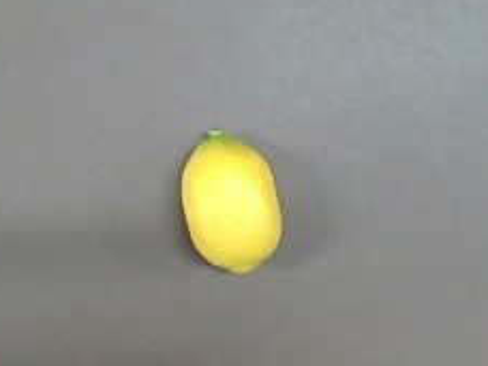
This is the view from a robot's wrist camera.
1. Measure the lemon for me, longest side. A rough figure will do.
9 centimeters
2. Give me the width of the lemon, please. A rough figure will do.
6 centimeters
